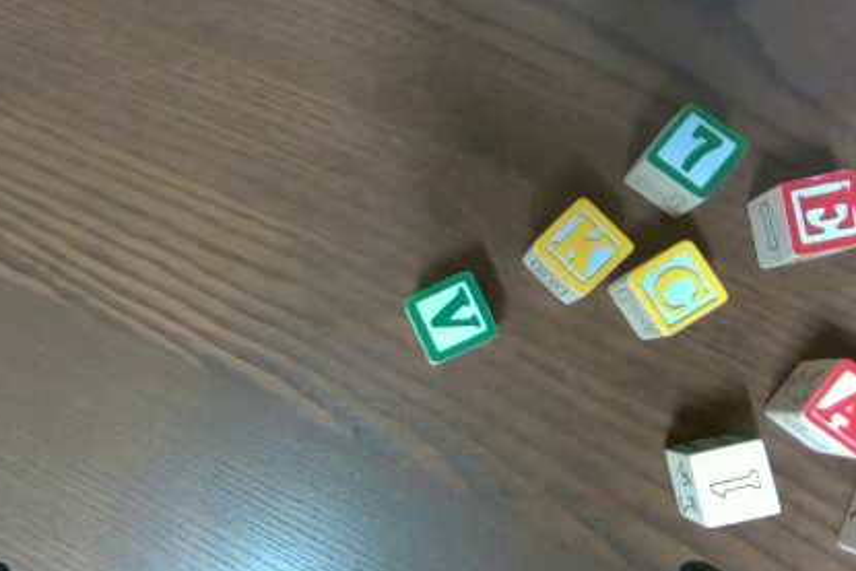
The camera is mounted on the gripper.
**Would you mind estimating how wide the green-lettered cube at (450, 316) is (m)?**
roughly 0.031 metres

